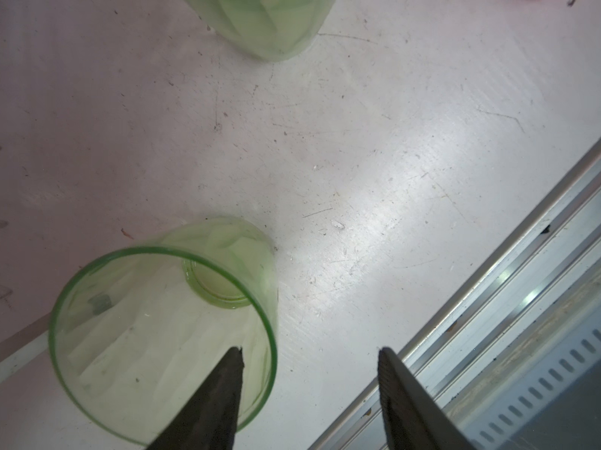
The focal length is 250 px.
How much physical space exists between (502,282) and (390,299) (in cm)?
8.7

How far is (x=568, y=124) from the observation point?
159mm

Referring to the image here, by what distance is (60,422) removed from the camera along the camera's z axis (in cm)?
22.1

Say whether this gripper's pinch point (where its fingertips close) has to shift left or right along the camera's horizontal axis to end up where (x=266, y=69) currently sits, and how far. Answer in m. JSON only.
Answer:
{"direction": "left", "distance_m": 0.023}

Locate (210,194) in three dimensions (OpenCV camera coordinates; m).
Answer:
(-0.061, -0.019, 0.173)

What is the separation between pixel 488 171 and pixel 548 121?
1.83 inches

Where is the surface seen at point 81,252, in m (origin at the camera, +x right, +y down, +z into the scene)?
(-0.154, 0.018, 0.184)

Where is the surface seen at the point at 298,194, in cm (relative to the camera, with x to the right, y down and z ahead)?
(-0.1, -1.9, 17.2)

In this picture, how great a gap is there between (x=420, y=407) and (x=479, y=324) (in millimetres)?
174

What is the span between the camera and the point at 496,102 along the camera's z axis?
0.156 metres

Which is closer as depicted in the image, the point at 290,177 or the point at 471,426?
the point at 290,177

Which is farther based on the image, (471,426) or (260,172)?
(471,426)

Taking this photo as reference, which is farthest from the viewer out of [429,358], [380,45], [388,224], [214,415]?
[429,358]

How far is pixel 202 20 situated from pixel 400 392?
0.639 feet

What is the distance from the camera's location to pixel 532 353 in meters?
0.197

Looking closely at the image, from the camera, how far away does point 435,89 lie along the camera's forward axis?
0.155 metres

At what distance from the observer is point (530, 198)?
171mm

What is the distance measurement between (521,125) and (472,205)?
5.6cm

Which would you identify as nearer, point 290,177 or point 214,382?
point 214,382

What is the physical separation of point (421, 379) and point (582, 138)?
0.202 metres

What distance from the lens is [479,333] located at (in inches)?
7.77

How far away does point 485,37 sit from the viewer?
5.81 inches

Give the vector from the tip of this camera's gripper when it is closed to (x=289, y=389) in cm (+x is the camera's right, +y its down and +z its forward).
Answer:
(-1.2, 7.9, 11.7)

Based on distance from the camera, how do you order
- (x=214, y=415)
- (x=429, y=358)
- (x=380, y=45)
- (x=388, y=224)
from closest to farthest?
1. (x=214, y=415)
2. (x=380, y=45)
3. (x=388, y=224)
4. (x=429, y=358)

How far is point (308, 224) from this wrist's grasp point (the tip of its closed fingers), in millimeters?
97

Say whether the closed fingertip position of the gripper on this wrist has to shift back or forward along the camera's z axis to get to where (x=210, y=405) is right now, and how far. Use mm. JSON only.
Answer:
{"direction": "back", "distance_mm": 26}

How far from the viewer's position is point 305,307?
0.193 meters
